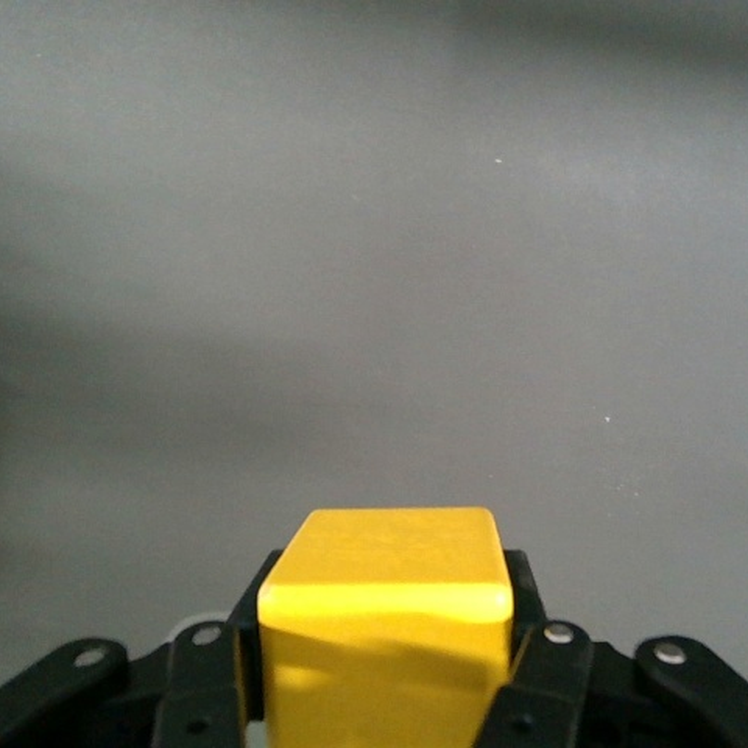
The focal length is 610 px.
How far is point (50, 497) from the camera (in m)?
0.62
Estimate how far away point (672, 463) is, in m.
0.59
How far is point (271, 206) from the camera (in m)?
0.53
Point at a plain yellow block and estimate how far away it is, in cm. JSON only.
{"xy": [387, 606], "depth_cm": 11.6}
